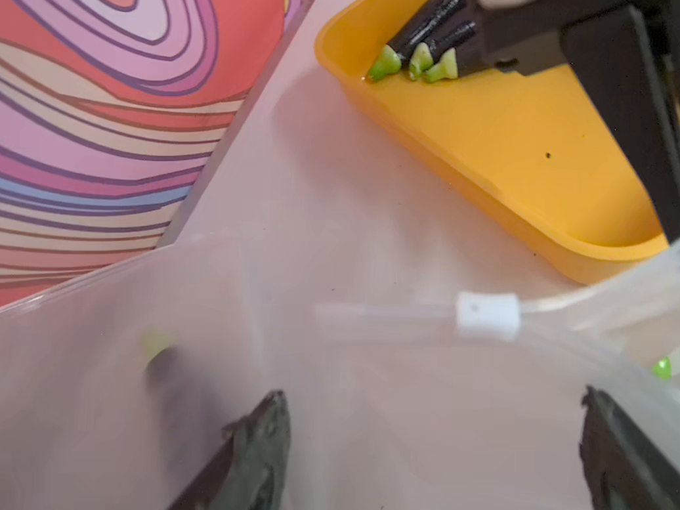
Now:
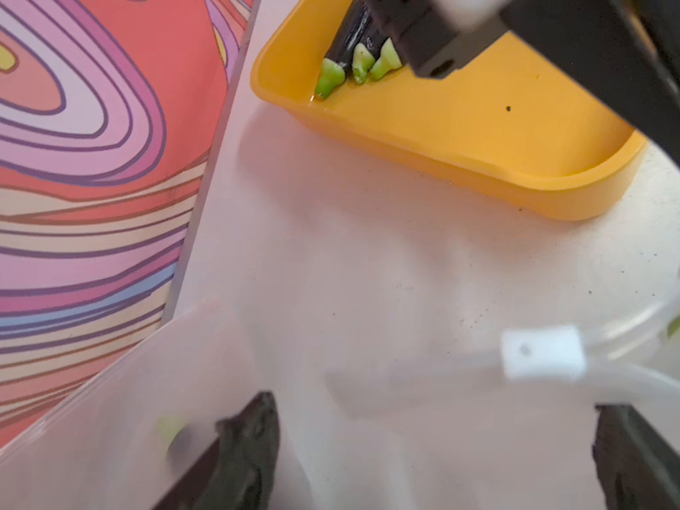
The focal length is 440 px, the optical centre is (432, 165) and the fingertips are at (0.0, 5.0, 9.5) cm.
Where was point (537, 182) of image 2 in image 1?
[555, 232]
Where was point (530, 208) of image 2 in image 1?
[543, 256]
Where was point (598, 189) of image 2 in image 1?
[615, 266]
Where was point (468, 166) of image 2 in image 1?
[491, 191]
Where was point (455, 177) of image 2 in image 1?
[482, 203]
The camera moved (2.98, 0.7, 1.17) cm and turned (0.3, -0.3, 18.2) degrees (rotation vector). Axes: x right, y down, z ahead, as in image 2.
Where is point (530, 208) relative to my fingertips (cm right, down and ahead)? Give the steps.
Match in image 1: (543, 256)
Lens distortion: small
With the camera's turn undone = (543, 256) rotated by (-0.3, 0.3, -18.2) degrees = (569, 219)
Disparity in x = 569 - 530 = 39 px
Pixels from centre = 569 - 432 = 137 px
Depth = (focal length * move right - pixels from centre * move ahead) / disparity = (440 * 2.98 - 137 * 1.17) / 39 = (1311.2 - 160.29) / 39 = 1150.91 / 39 = 29.5 cm
Right of the camera ~ 6.5 cm
Down from the camera ~ 2.7 cm
Offset = (right, down, depth) - fingertips = (6.5, 2.7, 29.5) - (0.0, 5.0, 9.5) = (6.5, -2.3, 20.0) cm
Is that point where the fingertips would close? no
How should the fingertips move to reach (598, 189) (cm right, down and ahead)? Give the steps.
Match in image 1: (615, 266)
Lens distortion: small
With the camera's turn undone = (615, 266) rotated by (-0.3, 0.3, -18.2) degrees = (641, 206)
Disparity in x = 641 - 598 = 43 px
Pixels from centre = 641 - 432 = 209 px
Depth = (focal length * move right - pixels from centre * move ahead) / disparity = (440 * 2.98 - 209 * 1.17) / 43 = (1311.2 - 244.53) / 43 = 1066.67 / 43 = 24.8 cm
Right of the camera = (x - centre x) * depth / focal length = (598 - 432) * 24.8 / 440 = 9.4 cm
Down from the camera = (y - centre y) * depth / focal length = (189 - 165) * 24.8 / 440 = 1.4 cm
Offset = (right, down, depth) - fingertips = (9.4, 1.4, 24.8) - (0.0, 5.0, 9.5) = (9.4, -3.6, 15.3) cm
Is that point where the fingertips would close? no
